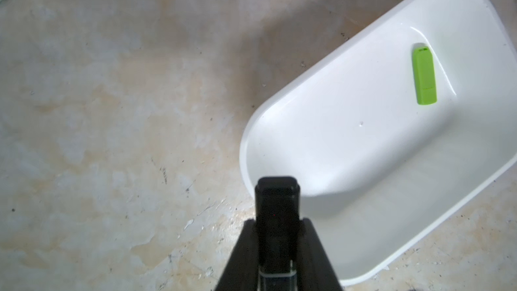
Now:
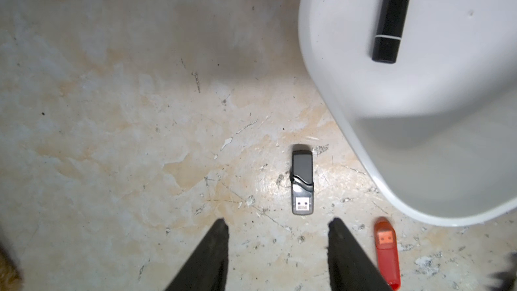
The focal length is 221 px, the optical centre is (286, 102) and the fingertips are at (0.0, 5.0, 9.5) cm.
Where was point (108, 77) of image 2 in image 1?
[83, 175]
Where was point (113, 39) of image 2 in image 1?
[91, 144]
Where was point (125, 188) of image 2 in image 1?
[91, 273]
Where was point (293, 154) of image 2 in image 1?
[244, 229]
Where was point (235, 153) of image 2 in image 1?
[196, 231]
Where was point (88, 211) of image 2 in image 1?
out of view
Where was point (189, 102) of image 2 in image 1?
[157, 192]
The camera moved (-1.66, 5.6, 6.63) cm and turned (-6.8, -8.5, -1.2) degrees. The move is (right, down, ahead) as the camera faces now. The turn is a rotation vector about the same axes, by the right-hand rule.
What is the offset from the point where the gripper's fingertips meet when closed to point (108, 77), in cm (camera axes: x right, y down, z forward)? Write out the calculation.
Match in image 1: (83, 175)
Lens distortion: small, but non-square pixels can throw off triangulation
Depth by eye: about 18.8 cm
Right of the camera = (x - centre x) * depth / focal length = (108 - 286) * 18.8 / 221 = -15.1 cm
Down from the camera = (y - centre y) * depth / focal length = (77 - 102) * 18.8 / 221 = -2.1 cm
From the fingertips = (right, down, depth) - fingertips = (-15.1, -2.1, 18.8) - (0.0, 5.0, 9.5) = (-15.1, -7.1, 9.3) cm
Between the fingers? no
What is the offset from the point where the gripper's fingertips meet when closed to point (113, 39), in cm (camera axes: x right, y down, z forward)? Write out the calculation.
Match in image 1: (91, 144)
Lens distortion: small, but non-square pixels can throw off triangulation
Depth by eye: about 18.3 cm
Right of the camera: about -14.3 cm
Down from the camera: about -4.9 cm
From the fingertips = (right, down, depth) - fingertips = (-14.3, -4.9, 18.3) - (0.0, 5.0, 9.5) = (-14.3, -9.9, 8.8) cm
Between the fingers? no
